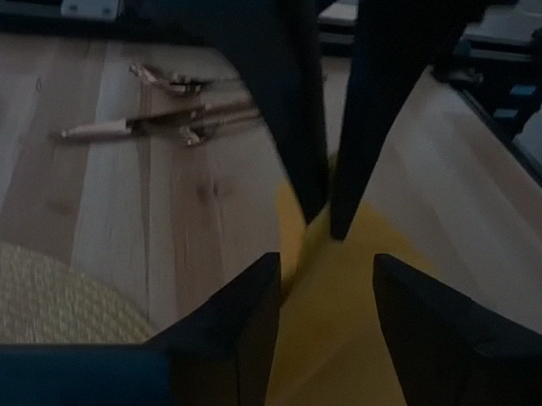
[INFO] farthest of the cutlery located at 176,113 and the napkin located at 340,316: cutlery
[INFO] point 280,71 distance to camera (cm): 9.0
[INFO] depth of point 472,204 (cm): 30.9
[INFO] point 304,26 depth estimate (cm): 9.4
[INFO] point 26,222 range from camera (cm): 23.2
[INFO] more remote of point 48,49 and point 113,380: point 48,49
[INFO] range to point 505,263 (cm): 26.9
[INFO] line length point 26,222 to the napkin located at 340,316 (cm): 19.9
